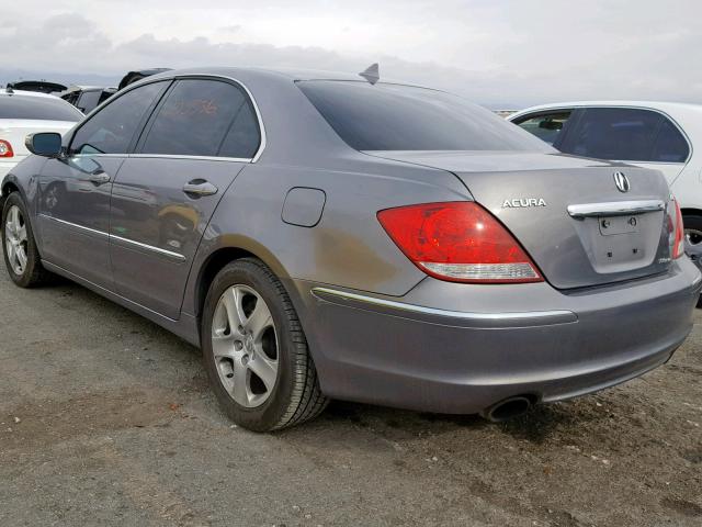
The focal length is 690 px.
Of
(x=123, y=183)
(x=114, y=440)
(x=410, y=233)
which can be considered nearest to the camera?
(x=410, y=233)

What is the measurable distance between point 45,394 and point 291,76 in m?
1.82

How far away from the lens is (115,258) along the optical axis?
11.9 feet

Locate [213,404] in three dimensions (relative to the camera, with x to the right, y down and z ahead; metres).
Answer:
(-0.62, 0.63, 3.10)

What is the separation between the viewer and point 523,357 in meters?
2.20

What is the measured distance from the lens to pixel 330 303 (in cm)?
240

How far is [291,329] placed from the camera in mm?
2561

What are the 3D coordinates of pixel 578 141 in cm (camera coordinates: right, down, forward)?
(195, -105, 591)

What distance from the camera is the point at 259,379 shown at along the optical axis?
284cm

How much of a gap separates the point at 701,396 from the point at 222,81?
2808mm

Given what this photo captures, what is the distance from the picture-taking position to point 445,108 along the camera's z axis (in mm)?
3326

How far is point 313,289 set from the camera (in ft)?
8.01

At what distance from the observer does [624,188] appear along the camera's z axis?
252 cm

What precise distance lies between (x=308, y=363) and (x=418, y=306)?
1.92ft

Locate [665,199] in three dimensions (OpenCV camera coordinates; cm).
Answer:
(125, -26, 275)

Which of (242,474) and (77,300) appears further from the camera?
(77,300)

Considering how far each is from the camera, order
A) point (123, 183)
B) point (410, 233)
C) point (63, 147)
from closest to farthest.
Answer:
point (410, 233) → point (123, 183) → point (63, 147)

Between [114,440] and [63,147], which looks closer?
[114,440]

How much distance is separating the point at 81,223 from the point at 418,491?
256 cm

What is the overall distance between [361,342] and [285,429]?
2.31 feet

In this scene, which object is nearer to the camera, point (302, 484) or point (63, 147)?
point (302, 484)

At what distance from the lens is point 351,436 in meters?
2.84

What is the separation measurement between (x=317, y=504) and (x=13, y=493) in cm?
101
